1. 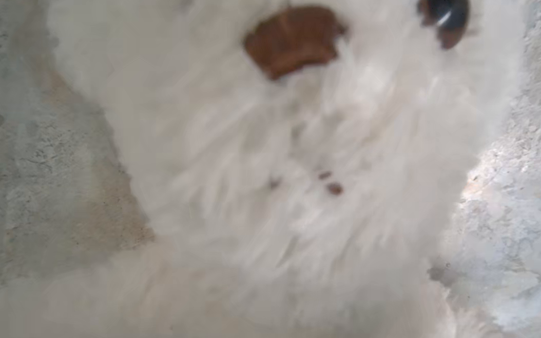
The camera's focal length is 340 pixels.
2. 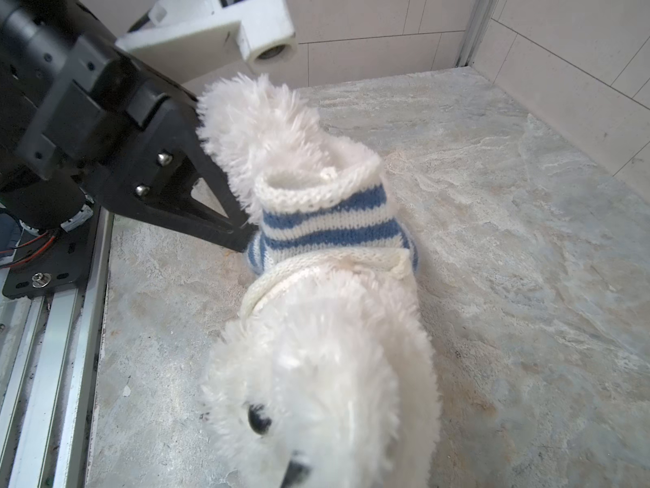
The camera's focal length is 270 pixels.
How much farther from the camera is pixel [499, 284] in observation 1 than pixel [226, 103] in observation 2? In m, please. 0.037
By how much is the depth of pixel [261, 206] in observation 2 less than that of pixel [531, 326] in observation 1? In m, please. 0.042
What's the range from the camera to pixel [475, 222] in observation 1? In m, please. 0.152
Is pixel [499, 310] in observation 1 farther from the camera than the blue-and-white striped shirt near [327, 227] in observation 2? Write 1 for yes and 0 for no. 1
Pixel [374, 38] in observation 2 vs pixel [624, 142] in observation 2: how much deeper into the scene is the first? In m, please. 0.165
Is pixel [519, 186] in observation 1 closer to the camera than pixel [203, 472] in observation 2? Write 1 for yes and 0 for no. 1
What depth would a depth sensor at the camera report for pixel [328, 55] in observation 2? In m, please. 0.602
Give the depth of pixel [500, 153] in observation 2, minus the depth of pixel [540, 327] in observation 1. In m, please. 0.299
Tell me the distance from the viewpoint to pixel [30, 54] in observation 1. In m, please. 0.162
